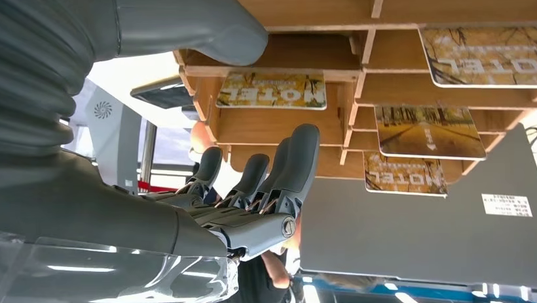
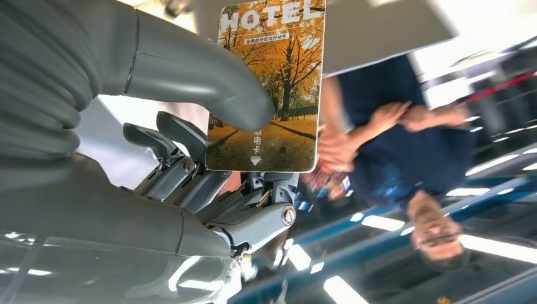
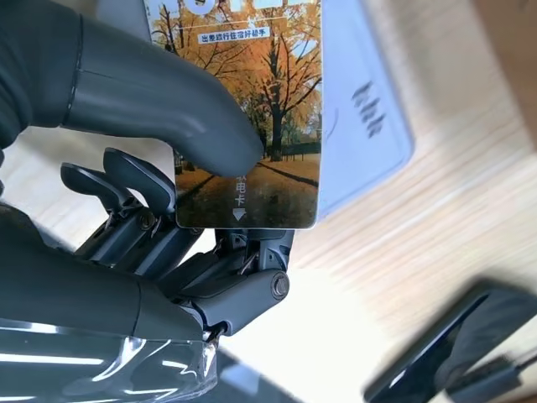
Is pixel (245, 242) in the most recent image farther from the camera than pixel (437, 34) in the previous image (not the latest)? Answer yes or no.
No
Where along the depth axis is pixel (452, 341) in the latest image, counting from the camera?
Approximately 38.2 centimeters
